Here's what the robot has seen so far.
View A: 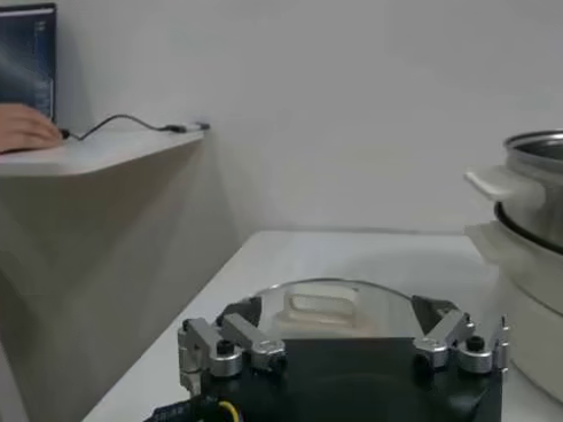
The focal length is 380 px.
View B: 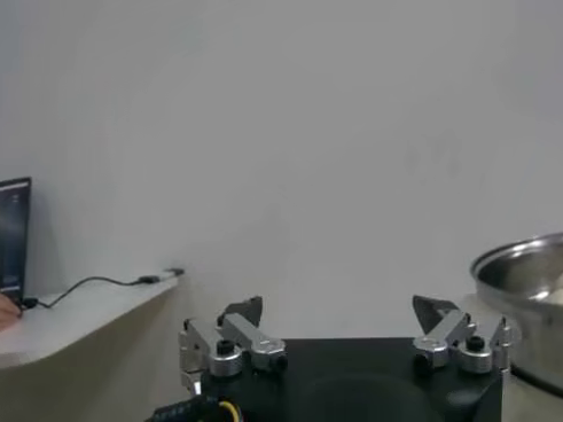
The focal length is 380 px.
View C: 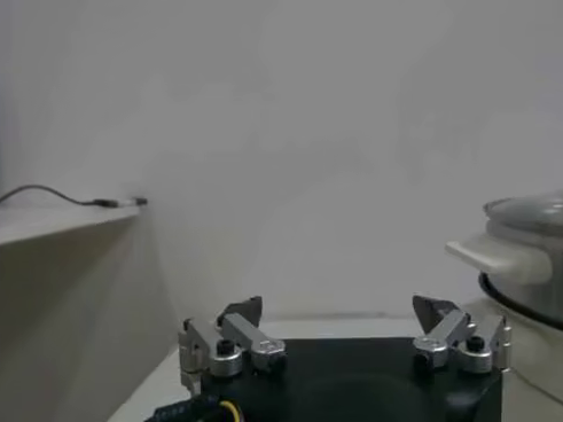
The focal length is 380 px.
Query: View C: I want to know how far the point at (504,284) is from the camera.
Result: Estimated at 10.9 in.
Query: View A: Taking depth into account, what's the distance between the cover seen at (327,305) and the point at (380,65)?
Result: 17.4 in
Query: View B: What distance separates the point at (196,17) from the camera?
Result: Close to 27.9 in.
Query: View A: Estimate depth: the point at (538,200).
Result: About 11.3 in from the camera.
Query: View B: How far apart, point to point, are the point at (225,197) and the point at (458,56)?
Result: That's roughly 19.1 in.
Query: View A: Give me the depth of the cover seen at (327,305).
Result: It's roughly 15.9 in from the lens.
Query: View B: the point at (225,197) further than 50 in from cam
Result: no
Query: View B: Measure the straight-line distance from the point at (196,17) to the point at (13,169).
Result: About 18.8 in apart.
